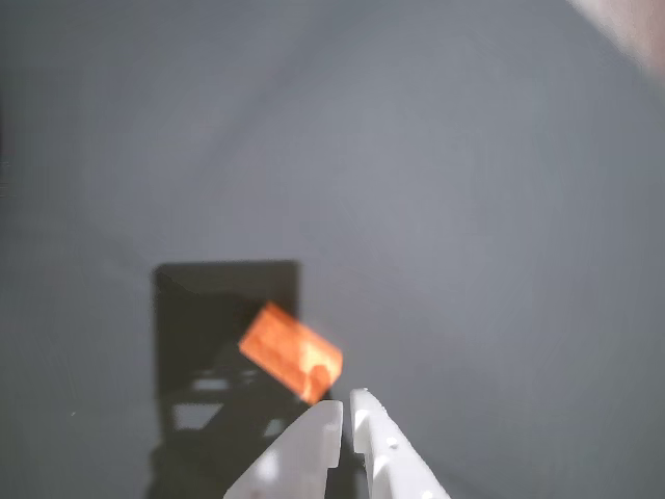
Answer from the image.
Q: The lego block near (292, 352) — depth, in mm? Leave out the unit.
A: 131
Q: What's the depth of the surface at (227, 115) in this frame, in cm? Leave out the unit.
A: 13.0
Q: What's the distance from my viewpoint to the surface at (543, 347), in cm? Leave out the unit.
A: 12.3
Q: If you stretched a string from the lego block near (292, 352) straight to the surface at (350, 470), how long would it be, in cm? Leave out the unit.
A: 4.9
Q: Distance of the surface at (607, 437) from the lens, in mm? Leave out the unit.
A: 122
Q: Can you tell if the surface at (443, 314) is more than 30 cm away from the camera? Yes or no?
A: No.
